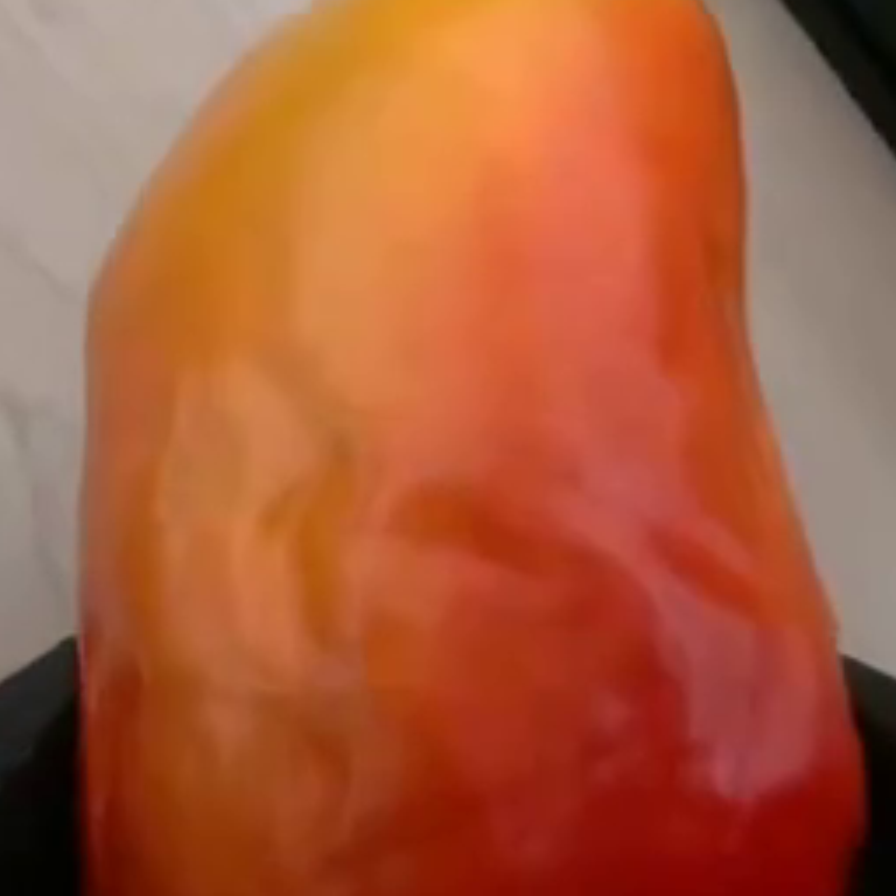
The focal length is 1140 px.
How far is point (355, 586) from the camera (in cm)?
7.1
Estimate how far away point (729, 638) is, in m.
0.072
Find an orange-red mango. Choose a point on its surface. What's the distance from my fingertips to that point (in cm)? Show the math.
Where the fingertips would meet: pixel (424, 676), depth ≈ 10.9 cm
Orange-red mango: pixel (460, 551), depth ≈ 7.1 cm
Ahead = object depth − fingertip depth = 7.1 − 10.9 = -3.8 cm
Right of the fingertips ≈ -0.1 cm
Down from the fingertips ≈ -1.4 cm
Distance = √(ahead² + right² + down²) = √((-3.8)² + (-0.1)² + (-1.4)²) = 4.1 cm
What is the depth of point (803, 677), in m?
0.074
